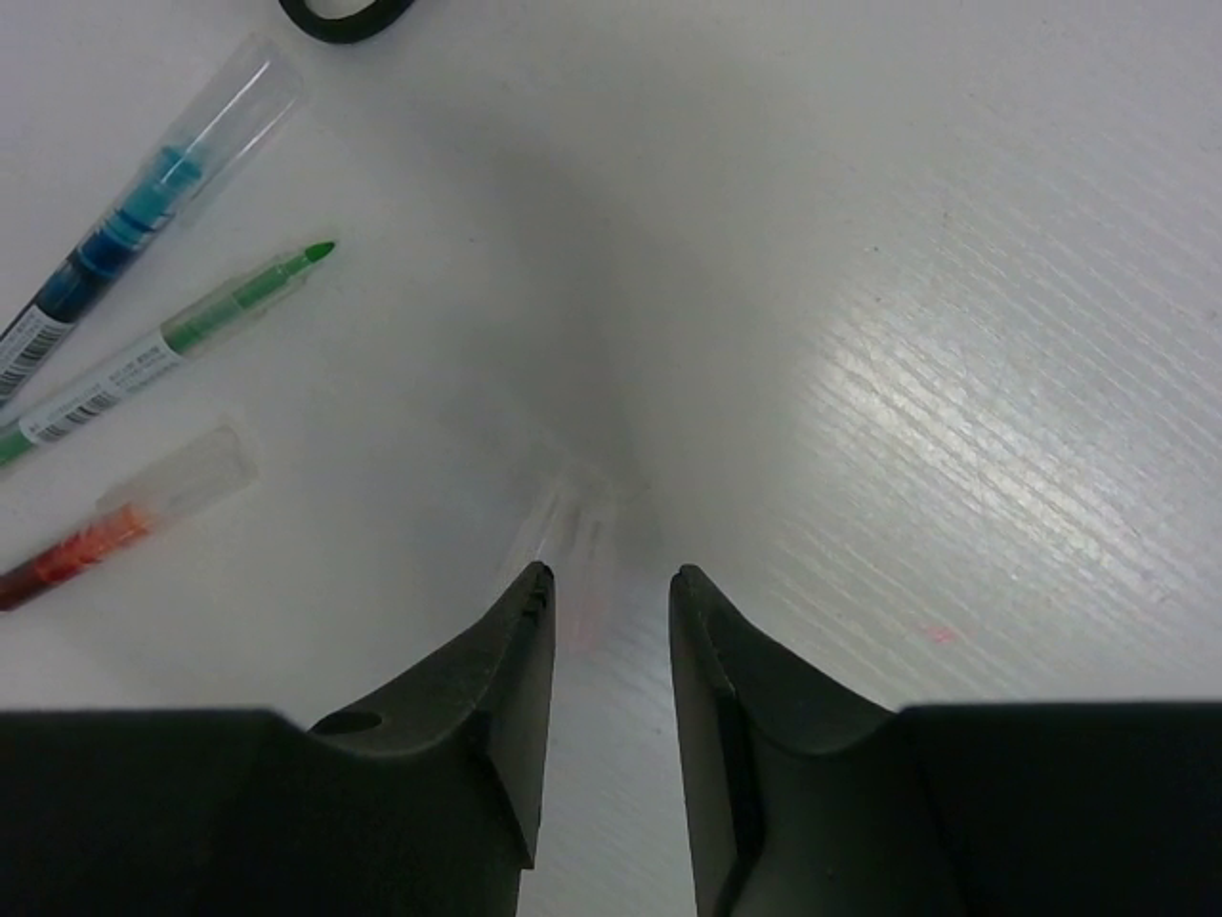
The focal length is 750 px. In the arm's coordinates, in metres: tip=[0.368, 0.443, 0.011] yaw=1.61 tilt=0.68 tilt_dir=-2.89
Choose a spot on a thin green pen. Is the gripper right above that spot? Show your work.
Thin green pen: pixel (231, 306)
Going straight down, the gripper lands at: (627, 549)
Error right in the image ≈ -0.091 m
Error up in the image ≈ 0.055 m
Image right, in the arm's axes = (cos(yaw), sin(yaw)) = (cos(1.61), sin(1.61)) = (-0.039, 0.999)
Image up, in the arm's axes = (-sin(yaw), cos(yaw)) = (-0.999, -0.039)
Move = error right × image right + error up × image up = -0.091 × (-0.039, 0.999) + 0.055 × (-0.999, -0.039) = (-0.051, -0.093) m
Goal = tip + move = (0.368, 0.443) + (-0.051, -0.093) = (0.317, 0.350) m
Distance to move = √((-0.051)² + (-0.093)²) = 0.106 m
Lined up (within 0.02 m)? 0.106 ≥ 0.02, so no
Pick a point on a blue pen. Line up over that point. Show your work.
Blue pen: pixel (252, 94)
Going straight down, the gripper lands at: (627, 549)
Error right in the image ≈ -0.081 m
Error up in the image ≈ 0.099 m
Image right, in the arm's axes = (cos(yaw), sin(yaw)) = (cos(1.61), sin(1.61)) = (-0.039, 0.999)
Image up, in the arm's axes = (-sin(yaw), cos(yaw)) = (-0.999, -0.039)
Move = error right × image right + error up × image up = -0.081 × (-0.039, 0.999) + 0.099 × (-0.999, -0.039) = (-0.096, -0.085) m
Goal = tip + move = (0.368, 0.443) + (-0.096, -0.085) = (0.272, 0.358) m
Distance to move = √((-0.096)² + (-0.085)²) = 0.128 m
Lined up before the move (within 0.02 m)? 0.128 ≥ 0.02, so no
